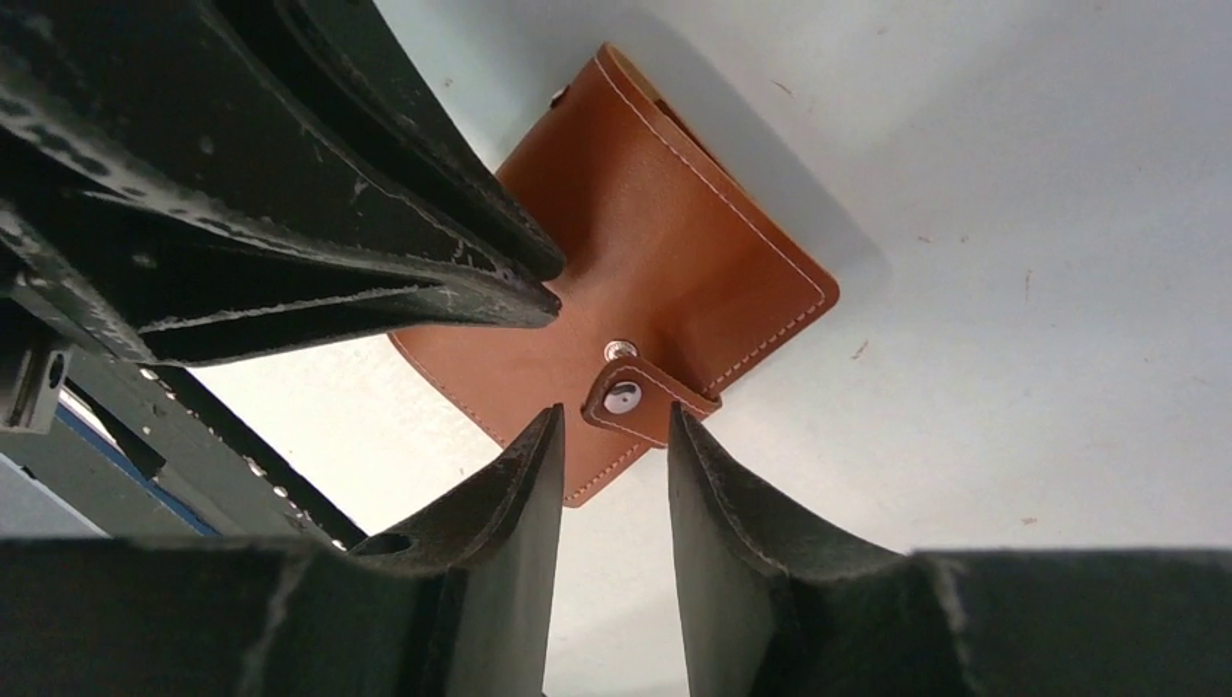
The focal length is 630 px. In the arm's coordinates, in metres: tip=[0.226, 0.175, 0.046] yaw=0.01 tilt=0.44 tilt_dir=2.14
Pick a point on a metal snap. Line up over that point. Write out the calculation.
Metal snap: at (622, 398)
Going straight down, the gripper lands at: (620, 406)
Offset right in the image ≈ 0.000 m
Offset up in the image ≈ 0.001 m
Image right, in the arm's axes = (cos(yaw), sin(yaw)) = (cos(0.01), sin(0.01)) = (1.000, 0.010)
Image up, in the arm's axes = (-sin(yaw), cos(yaw)) = (-0.010, 1.000)
Move = offset right × image right + offset up × image up = 0.000 × (1.000, 0.010) + 0.001 × (-0.010, 1.000) = (0.000, 0.001) m
Target = tip + move = (0.226, 0.175) + (0.000, 0.001) = (0.226, 0.176) m
Length of the move = √(0.000² + 0.001²) = 0.001 m
Lined up already (within 0.02 m)? 0.001 < 0.02, so yes
